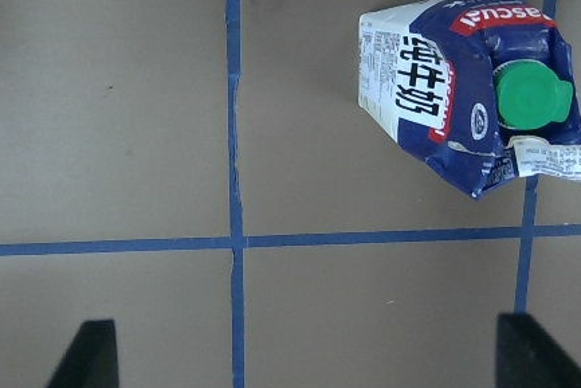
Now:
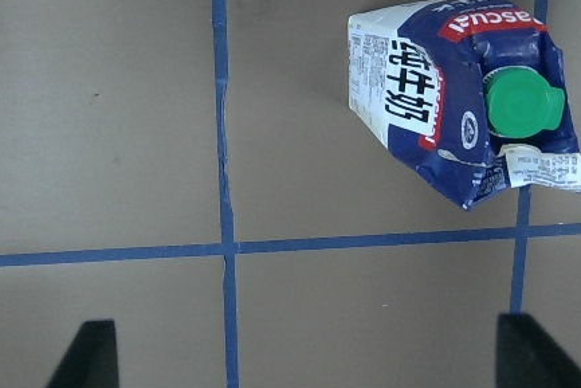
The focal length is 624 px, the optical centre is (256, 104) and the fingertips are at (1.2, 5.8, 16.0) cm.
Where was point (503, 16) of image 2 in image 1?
[514, 12]
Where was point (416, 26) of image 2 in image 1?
[428, 21]
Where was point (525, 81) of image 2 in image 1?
[534, 74]
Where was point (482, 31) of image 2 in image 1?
[493, 26]
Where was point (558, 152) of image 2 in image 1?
[566, 143]
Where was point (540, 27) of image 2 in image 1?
[549, 23]
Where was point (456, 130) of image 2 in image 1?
[466, 122]
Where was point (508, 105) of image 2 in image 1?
[517, 97]
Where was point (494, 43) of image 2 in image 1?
[504, 37]
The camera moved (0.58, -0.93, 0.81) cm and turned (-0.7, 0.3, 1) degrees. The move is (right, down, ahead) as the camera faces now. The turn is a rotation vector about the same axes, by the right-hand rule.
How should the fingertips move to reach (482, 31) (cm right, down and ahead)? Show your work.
Same point in image 1: (493, 26)
Lens distortion: small
Without the rotation = (493, 26) rotated by (0.7, -0.3, -1) degrees = (488, 14)
Parallax in y = 14 - 31 = -17 px
Pixels from centre = 14 - 104 = -90 px
Depth = (focal length * move down - pixels from centre * move ahead) / parallax = (624 * (-0.93) - (-90) * 0.81) / (-17) = (-580.32 - (-72.9)) / (-17) = -507.42 / (-17) = 29.8 cm
Right of the camera = (x - centre x) * depth / focal length = (482 - 256) * 29.8 / 624 = 10.8 cm
Down from the camera = (y - centre y) * depth / focal length = (31 - 104) * 29.8 / 624 = -3.5 cm
Offset = (right, down, depth) - fingertips = (10.8, -3.5, 29.8) - (1.2, 5.8, 16.0) = (9.6, -9.3, 13.8) cm
Would closing now pinch that exact spot? no
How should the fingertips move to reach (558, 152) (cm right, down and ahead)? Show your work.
Same point in image 1: (566, 143)
Lens distortion: small
Without the rotation = (566, 143) rotated by (0.7, -0.3, -1) degrees = (562, 130)
Parallax in y = 130 - 152 = -22 px
Pixels from centre = 130 - 104 = 26 px
Depth = (focal length * move down - pixels from centre * move ahead) / parallax = (624 * (-0.93) - 26 * 0.81) / (-22) = (-580.32 - 21.06) / (-22) = -601.38 / (-22) = 27.3 cm
Right of the camera = (x - centre x) * depth / focal length = (558 - 256) * 27.3 / 624 = 13.2 cm
Down from the camera = (y - centre y) * depth / focal length = (152 - 104) * 27.3 / 624 = 2.1 cm
Offset = (right, down, depth) - fingertips = (13.2, 2.1, 27.3) - (1.2, 5.8, 16.0) = (12.0, -3.7, 11.3) cm
Would closing now pinch that exact spot? no
